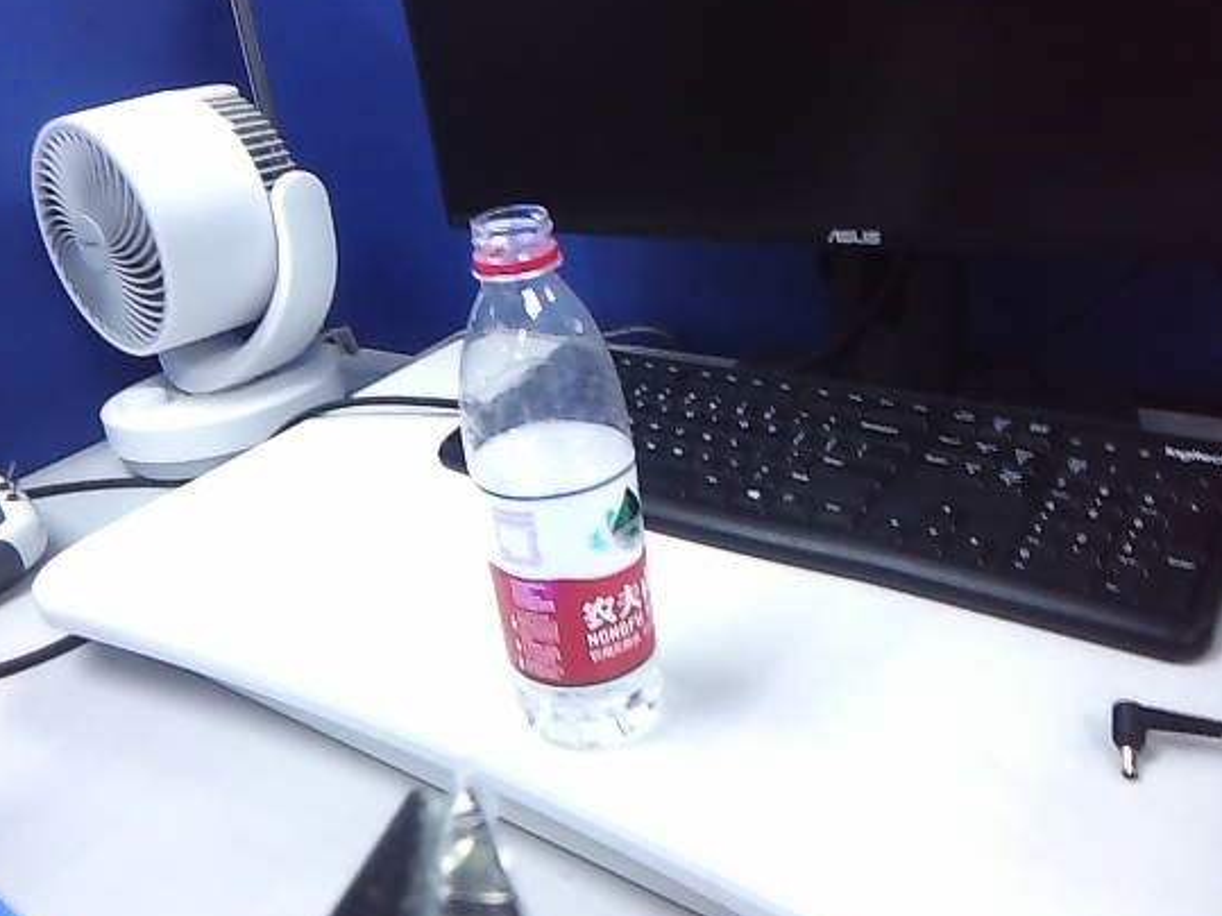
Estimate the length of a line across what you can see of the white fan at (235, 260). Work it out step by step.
Actual size ~ 22.2 cm
Endpoints: (82, 310), (333, 229)
Apparent size = sqrt((333 - 82)**2 + (310 - 229)**2) = 264 px
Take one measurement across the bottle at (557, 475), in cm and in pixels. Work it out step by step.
Actual size ~ 5.8 cm
Endpoints: (480, 489), (634, 463)
Apparent size = sqrt((634 - 480)**2 + (489 - 463)**2) = 156 px
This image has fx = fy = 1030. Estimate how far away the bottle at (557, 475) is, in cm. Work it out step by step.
Distance from the camera = focal length * actual size / apparent size = 1030 * 5.8 / 156 = 38.3 cm
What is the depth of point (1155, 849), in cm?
35.5
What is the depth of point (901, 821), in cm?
38.1
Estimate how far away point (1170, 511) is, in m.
0.484
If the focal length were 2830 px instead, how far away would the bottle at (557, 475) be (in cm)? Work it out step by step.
Distance from the camera = focal length * actual size / apparent size = 2830 * 5.8 / 156 = 105.2 cm
